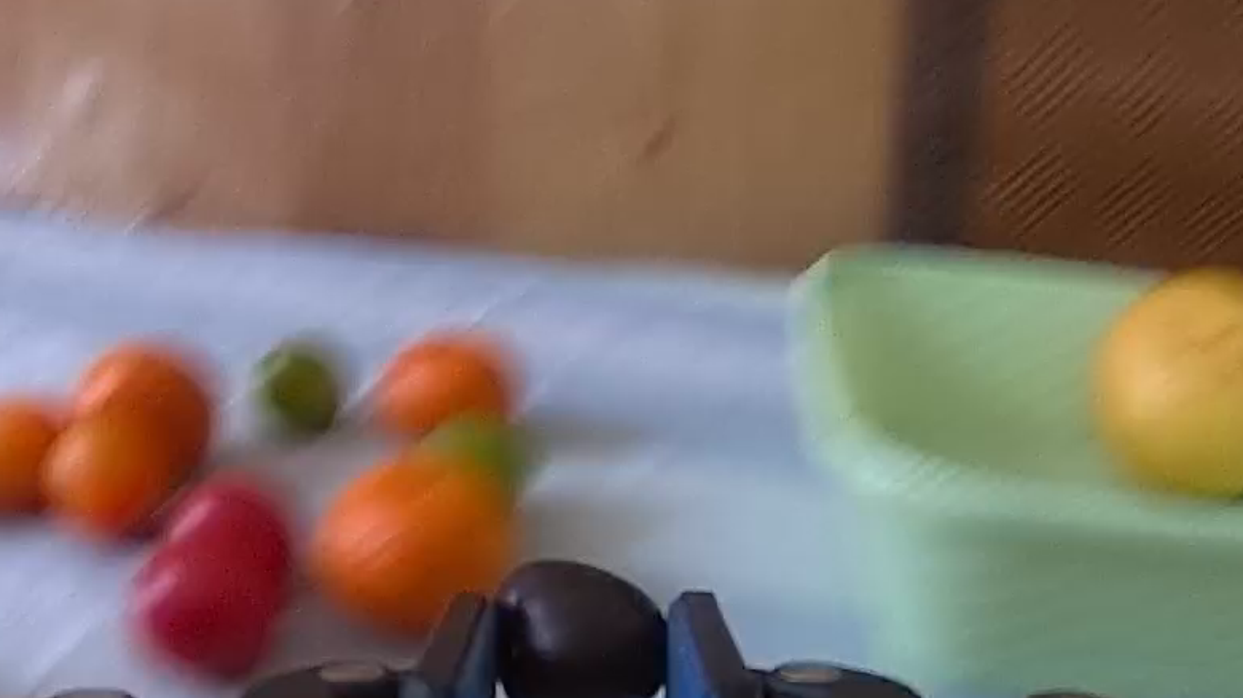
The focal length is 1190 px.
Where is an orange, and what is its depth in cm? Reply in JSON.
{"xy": [421, 529], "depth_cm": 23.7}
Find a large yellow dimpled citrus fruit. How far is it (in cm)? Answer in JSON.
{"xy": [1200, 392], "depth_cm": 28.2}
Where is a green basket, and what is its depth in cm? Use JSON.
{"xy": [1014, 566], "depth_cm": 20.0}
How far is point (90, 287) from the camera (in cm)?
46.0
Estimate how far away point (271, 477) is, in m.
0.309
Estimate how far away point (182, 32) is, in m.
0.551
